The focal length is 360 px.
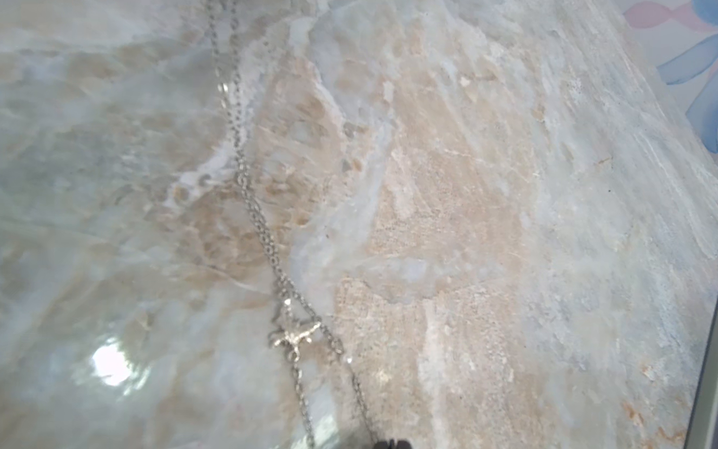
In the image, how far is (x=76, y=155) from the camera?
0.313 ft

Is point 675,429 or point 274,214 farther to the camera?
point 675,429

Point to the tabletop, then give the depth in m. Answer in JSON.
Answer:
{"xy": [528, 200], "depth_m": 0.173}

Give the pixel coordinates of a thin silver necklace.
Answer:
(244, 181)

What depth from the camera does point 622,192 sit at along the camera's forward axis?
225 millimetres

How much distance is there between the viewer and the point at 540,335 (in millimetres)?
142

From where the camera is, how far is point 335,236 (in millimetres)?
117

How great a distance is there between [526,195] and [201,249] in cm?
14.6

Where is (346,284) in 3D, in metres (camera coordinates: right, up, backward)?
(-0.004, -0.018, -0.112)

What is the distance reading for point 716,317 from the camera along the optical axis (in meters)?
0.225

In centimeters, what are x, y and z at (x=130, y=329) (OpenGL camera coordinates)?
(-5.1, -2.2, -8.5)

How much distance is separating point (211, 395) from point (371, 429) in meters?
0.043

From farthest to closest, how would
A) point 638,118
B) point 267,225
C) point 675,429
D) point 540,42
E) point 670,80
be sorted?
point 670,80, point 638,118, point 540,42, point 675,429, point 267,225

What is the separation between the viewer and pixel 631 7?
40.7cm

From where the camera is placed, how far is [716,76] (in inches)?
14.50

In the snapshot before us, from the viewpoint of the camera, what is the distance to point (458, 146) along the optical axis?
163mm

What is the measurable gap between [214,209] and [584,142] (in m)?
0.225

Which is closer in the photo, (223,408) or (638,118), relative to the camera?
(223,408)

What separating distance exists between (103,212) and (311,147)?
0.197 feet
